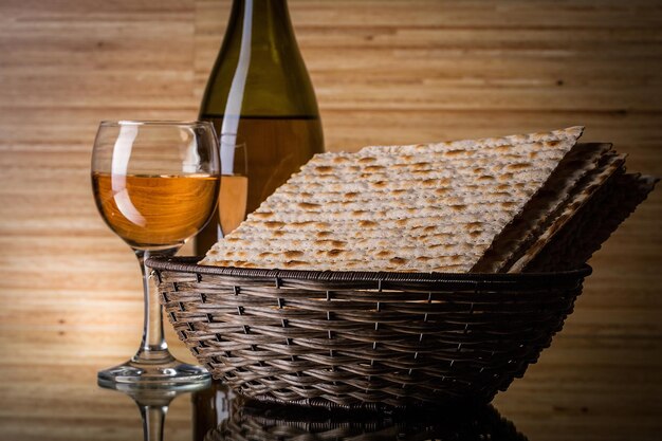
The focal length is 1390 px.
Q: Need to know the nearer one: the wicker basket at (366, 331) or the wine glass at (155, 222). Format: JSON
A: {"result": "wicker basket"}
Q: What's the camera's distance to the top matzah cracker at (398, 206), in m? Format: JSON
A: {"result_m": 0.83}
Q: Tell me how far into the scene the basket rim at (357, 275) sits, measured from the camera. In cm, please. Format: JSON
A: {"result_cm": 73}
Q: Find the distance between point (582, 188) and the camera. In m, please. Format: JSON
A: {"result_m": 0.83}
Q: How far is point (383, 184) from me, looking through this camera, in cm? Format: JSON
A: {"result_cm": 86}
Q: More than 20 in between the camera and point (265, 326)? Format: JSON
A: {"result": true}
